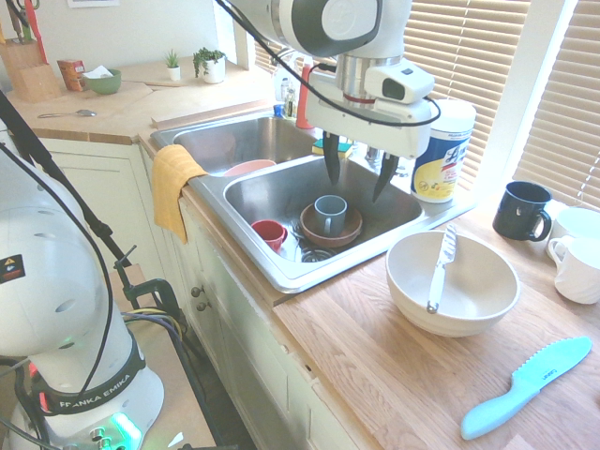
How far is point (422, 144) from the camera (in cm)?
48.5
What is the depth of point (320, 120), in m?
0.574
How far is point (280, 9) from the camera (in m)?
0.392
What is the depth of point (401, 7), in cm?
42.4
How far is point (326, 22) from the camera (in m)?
0.380
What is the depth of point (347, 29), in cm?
39.2
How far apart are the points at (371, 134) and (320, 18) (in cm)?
18.9
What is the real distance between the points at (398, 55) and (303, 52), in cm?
12.7
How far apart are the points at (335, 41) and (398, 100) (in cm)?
11.9
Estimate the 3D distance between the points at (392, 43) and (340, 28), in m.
0.090
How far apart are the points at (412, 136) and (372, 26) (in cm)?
14.4
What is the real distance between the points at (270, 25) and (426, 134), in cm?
23.6
